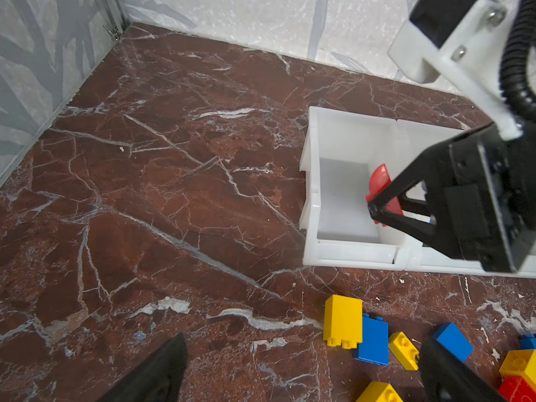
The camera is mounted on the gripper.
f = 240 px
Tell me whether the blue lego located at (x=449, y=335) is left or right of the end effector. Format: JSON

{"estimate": "right"}

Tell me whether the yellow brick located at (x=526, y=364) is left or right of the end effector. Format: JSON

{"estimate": "right"}

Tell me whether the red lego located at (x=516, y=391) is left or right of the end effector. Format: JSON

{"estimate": "right"}

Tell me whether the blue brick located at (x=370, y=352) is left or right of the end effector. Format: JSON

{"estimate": "right"}

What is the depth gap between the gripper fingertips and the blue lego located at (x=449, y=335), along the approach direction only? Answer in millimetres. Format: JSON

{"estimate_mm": 119}

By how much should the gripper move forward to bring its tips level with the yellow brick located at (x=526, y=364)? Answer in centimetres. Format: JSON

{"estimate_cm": 9.7}

